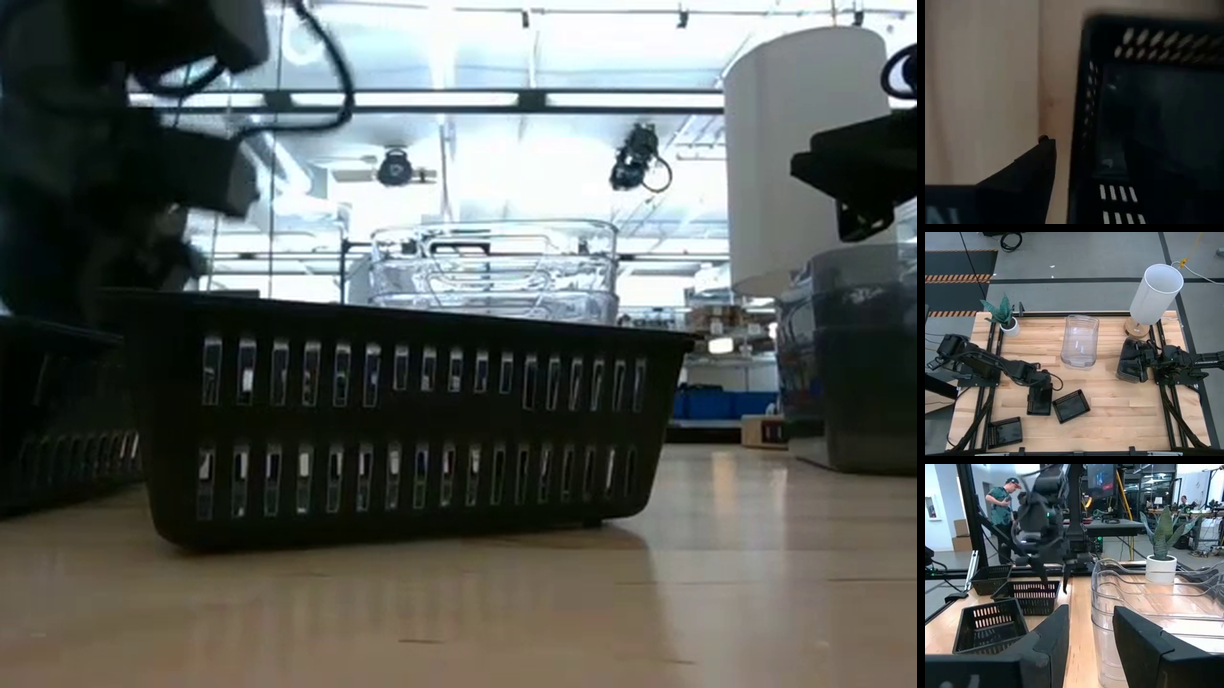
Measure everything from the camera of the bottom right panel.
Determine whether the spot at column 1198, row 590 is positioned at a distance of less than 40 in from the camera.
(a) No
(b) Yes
(b)
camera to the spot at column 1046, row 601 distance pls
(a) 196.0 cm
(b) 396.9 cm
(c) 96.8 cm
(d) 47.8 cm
(d)
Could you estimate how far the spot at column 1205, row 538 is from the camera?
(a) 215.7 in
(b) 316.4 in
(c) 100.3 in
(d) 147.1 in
(d)
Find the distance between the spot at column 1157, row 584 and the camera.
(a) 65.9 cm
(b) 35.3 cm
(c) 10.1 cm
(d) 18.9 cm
(a)
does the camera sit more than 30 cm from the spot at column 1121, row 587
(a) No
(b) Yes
(b)
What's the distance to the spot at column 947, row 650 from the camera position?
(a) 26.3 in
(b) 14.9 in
(b)
